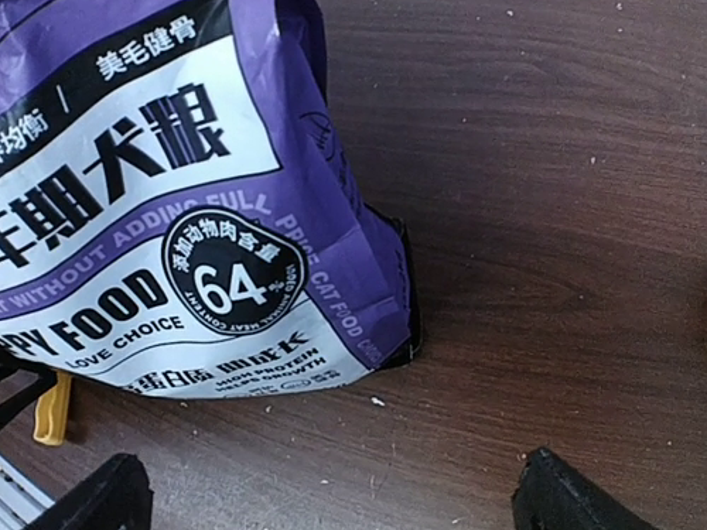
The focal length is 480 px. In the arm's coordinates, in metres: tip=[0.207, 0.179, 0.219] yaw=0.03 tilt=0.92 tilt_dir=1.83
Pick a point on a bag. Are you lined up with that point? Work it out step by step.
Bag: pixel (108, 167)
Going straight down, the gripper lands at: (428, 461)
Gap right in the image ≈ -0.073 m
Gap up in the image ≈ 0.091 m
Image right, in the arm's axes = (cos(yaw), sin(yaw)) = (cos(0.03), sin(0.03)) = (1.000, 0.030)
Image up, in the arm's axes = (-sin(yaw), cos(yaw)) = (-0.030, 1.000)
Move = gap right × image right + gap up × image up = -0.073 × (1.000, 0.030) + 0.091 × (-0.030, 1.000) = (-0.076, 0.089) m
Target = tip + move = (0.207, 0.179) + (-0.076, 0.089) = (0.131, 0.268) m
Distance to move = √((-0.076)² + 0.089²) = 0.117 m
Lined up (within 0.02 m)? 0.117 ≥ 0.02, so no
